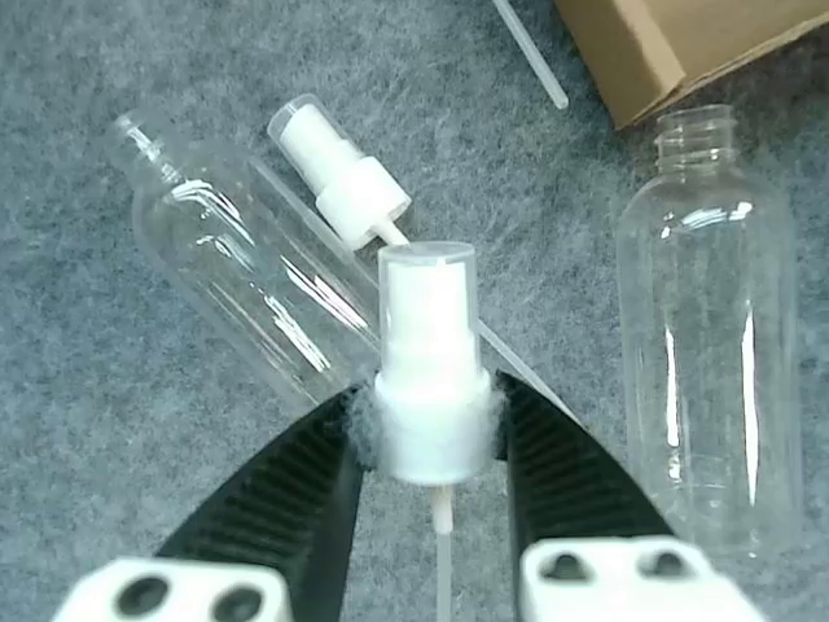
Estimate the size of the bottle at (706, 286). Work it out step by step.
Real size ≈ 13.5 cm
Edge pixels: (700, 108), (717, 552)
Size in pixels = √((717 - 700)² + (552 - 108)²) = 444 px
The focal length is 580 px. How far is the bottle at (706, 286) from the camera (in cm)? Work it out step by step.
Depth = focal length × real size / size in pixels = 580 × 13.5 / 444 = 17.6 cm
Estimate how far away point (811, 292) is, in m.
0.171
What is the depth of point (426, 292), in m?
0.114
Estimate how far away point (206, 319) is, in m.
0.187
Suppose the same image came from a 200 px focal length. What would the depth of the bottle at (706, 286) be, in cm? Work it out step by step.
Depth = focal length × real size / size in pixels = 200 × 13.5 / 444 = 6.1 cm
